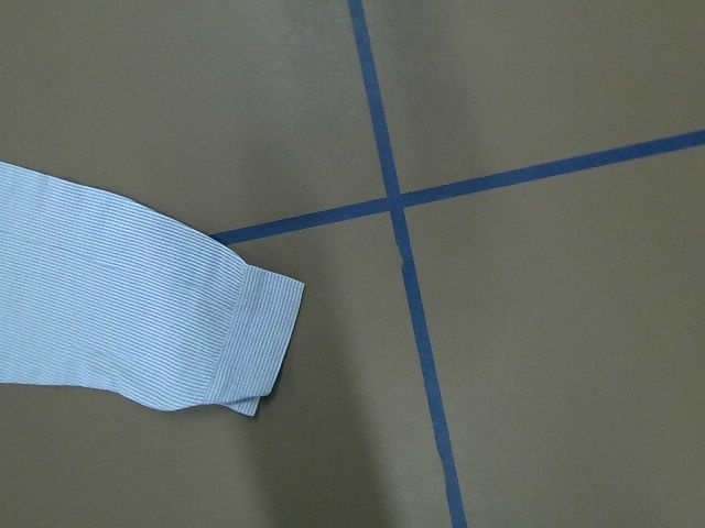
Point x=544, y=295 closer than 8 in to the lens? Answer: nope
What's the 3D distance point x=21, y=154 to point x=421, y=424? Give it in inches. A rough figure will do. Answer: Around 14 in.
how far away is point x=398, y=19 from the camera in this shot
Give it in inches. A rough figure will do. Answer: I'd say 14 in.
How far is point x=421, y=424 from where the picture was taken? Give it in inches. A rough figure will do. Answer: It's roughly 14 in from the lens.
